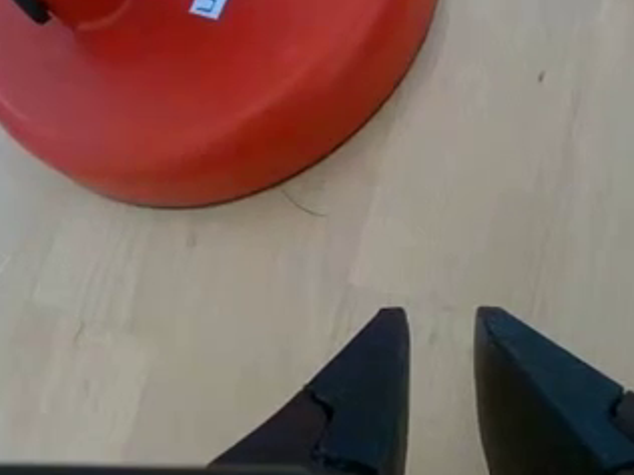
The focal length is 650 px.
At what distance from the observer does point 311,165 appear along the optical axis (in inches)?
7.04

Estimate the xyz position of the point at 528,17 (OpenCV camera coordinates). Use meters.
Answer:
(0.058, -0.060, 0.173)

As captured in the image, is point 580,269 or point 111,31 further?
point 111,31

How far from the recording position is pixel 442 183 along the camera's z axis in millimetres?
167

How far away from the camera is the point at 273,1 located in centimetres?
16.8

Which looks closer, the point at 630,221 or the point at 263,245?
the point at 630,221

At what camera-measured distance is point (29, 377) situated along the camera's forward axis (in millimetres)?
188

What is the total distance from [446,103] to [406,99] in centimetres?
1.1

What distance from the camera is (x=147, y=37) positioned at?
17.6 centimetres

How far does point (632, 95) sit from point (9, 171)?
186 millimetres

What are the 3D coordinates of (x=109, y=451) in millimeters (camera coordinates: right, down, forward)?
(-54, 56, 174)

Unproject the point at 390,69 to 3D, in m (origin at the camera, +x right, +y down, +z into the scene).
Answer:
(0.020, -0.045, 0.171)

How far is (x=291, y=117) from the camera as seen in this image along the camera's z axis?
0.164 m

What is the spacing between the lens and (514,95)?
16.8 centimetres

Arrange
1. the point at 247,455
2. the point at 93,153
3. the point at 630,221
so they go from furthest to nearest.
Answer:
the point at 93,153 > the point at 630,221 > the point at 247,455

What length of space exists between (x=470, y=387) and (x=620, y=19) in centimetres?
12.4

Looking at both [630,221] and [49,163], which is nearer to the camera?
[630,221]

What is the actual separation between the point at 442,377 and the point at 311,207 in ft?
0.186

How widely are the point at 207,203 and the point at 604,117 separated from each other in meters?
0.108

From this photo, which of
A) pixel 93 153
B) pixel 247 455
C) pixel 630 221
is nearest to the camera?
pixel 247 455

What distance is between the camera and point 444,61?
0.579 ft

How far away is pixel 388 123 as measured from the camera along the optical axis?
0.579 feet
